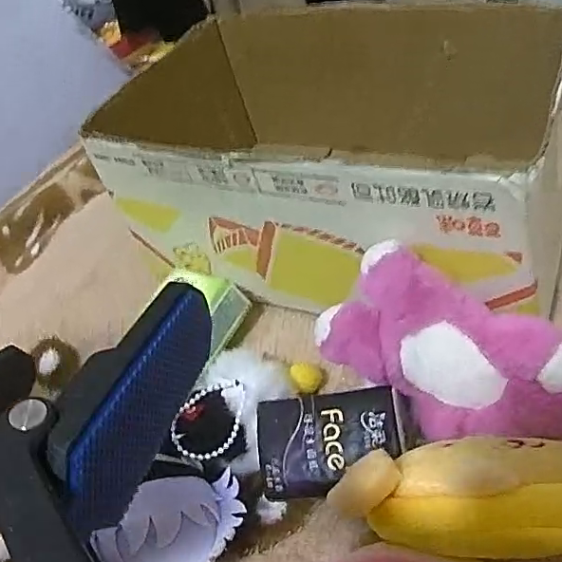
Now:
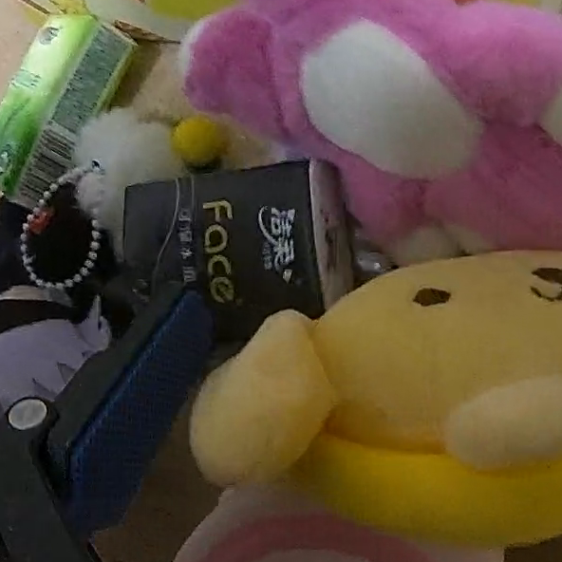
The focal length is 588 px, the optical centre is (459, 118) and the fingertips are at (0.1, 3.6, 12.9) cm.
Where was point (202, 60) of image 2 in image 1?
[336, 331]
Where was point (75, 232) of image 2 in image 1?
[220, 424]
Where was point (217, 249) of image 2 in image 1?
[332, 438]
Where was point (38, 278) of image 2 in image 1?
[184, 449]
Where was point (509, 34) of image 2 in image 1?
[522, 332]
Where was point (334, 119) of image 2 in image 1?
[421, 375]
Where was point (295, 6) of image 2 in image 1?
[404, 311]
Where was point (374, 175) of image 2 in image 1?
[438, 405]
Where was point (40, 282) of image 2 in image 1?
[185, 452]
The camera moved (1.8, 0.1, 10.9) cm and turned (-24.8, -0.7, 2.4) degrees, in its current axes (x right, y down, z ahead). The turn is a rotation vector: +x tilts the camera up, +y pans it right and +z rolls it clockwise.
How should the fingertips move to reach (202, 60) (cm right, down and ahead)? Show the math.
In image 1: (336, 331)
Lens distortion: large, but it mostly cancels out here
Without the rotation = (336, 331) rotated by (24.8, 0.7, -2.4) degrees = (354, 72)
Parallax in x = 354 - 202 = 152 px
Pixels from centre = 354 - 459 = -105 px
Depth = (focal length * move right - pixels from centre * move ahead) / parallax = (588 * 1.8 - (-105) * 10.9) / 152 = (1058.4 - (-1144.5)) / 152 = 2202.9 / 152 = 14.5 cm
Right of the camera ~ -6.8 cm
Down from the camera ~ -1.5 cm
Offset = (right, down, depth) - fingertips = (-6.8, -1.5, 14.5) - (0.1, 3.6, 12.9) = (-6.9, -5.1, 1.6) cm
Between the fingers? no
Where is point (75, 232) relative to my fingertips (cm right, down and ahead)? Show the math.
In image 1: (220, 424)
Lens distortion: too large to triangulate
Depth by eye ~ 14.7 cm
Right of the camera ~ -11.5 cm
Down from the camera ~ 3.4 cm
Offset = (right, down, depth) - fingertips = (-11.5, 3.4, 14.7) - (0.1, 3.6, 12.9) = (-11.6, -0.2, 1.8) cm
Between the fingers? no
